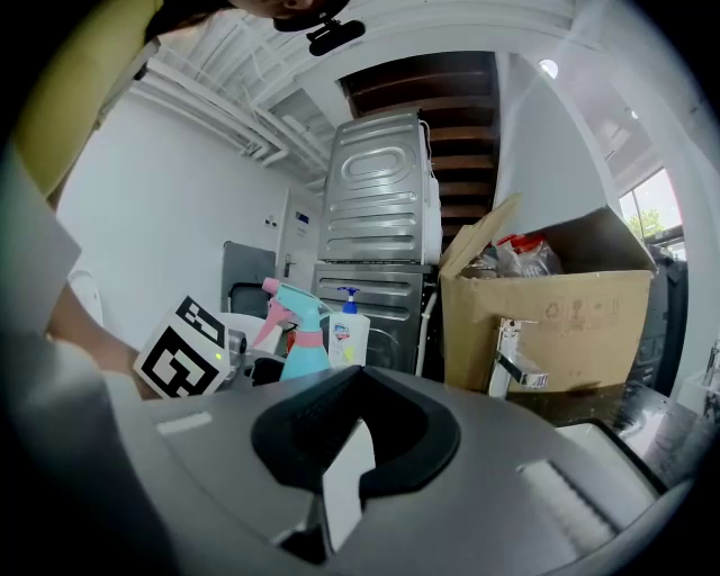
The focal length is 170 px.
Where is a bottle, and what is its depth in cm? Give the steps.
Pixel: (349, 331)
Opposite edges: (330, 327), (369, 327)
Span in pixels = 369 − 330 = 39 px
True span ≈ 8.3 cm
Distance = focal length × true span ÷ span in pixels = 170 × 8.3 ÷ 39 = 36.2 cm
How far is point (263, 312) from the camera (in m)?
1.746
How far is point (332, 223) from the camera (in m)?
0.736
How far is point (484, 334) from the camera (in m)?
0.287
